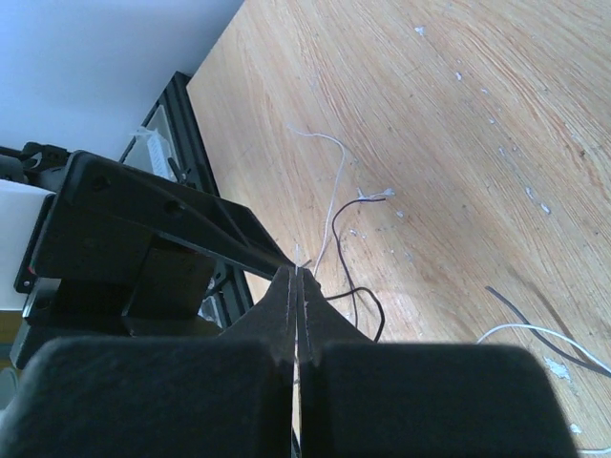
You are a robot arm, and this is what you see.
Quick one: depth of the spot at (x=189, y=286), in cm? ~21.7 centimetres.
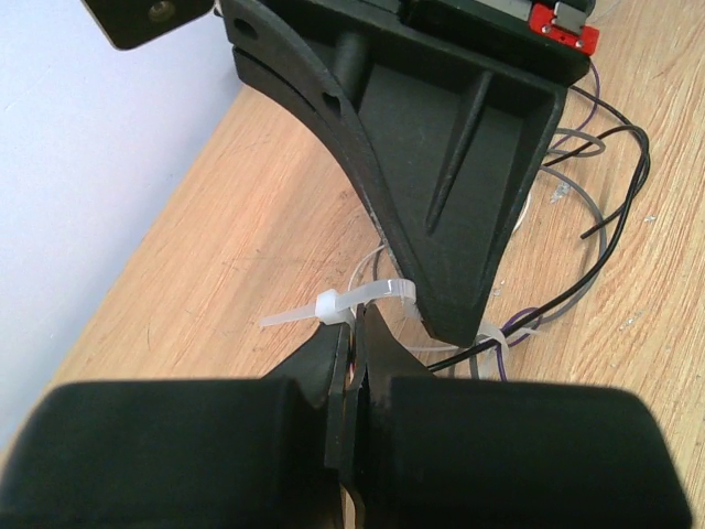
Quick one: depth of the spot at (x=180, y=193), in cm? ~60.4 centimetres.
